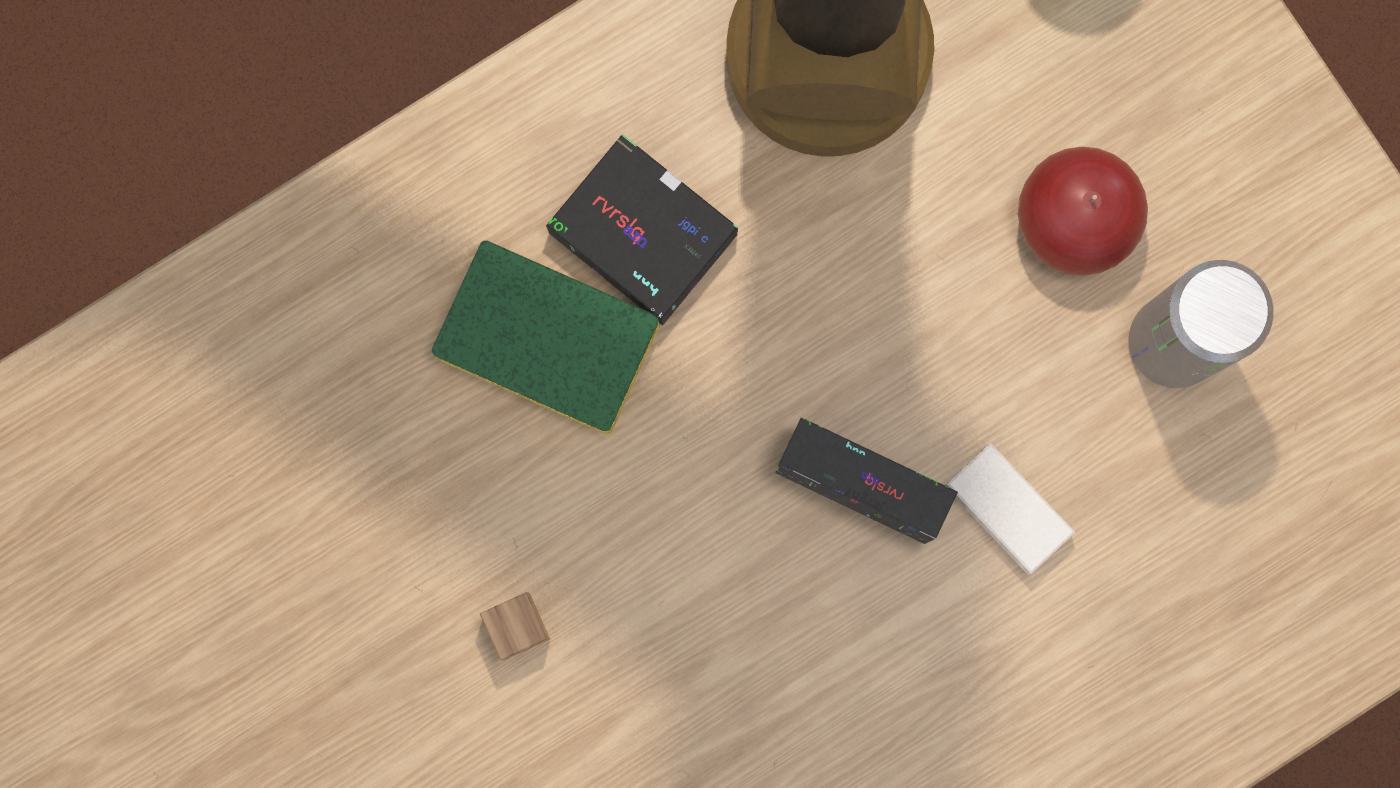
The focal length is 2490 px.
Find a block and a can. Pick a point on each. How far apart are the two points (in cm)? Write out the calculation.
Block: pixel (1010, 509), depth ≈ 137.5 cm
Can: pixel (1201, 324), depth ≈ 126.8 cm
Offset across the image ≈ 13.0 cm
Depth offset = 137.5 - 126.8 = 10.7 cm
Total distance = √(offset across the image² + depth offset²) = √(13.0² + 10.7²) = 16.8 cm
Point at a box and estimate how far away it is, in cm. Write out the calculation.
Location: (866, 482)
Edges: (788, 445), (944, 519)
Size in the image = √((944 - 788)² + (519 - 445)²) = 173 px
Real size ≈ 9.2 cm
Depth = focal length × real size / size in the image = 2490 × 9.2 / 173 = 132.4 cm
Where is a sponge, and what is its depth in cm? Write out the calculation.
Location: (546, 337)
Edges: (456, 297), (636, 377)
Size in the image = √((636 - 456)² + (377 - 297)²) = 197 px
Real size ≈ 10.9 cm
Depth = focal length × real size / size in the image = 2490 × 10.9 / 197 = 137.8 cm
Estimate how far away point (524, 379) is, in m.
1.374
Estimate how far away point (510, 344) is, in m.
1.376
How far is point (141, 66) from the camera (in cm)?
234.9
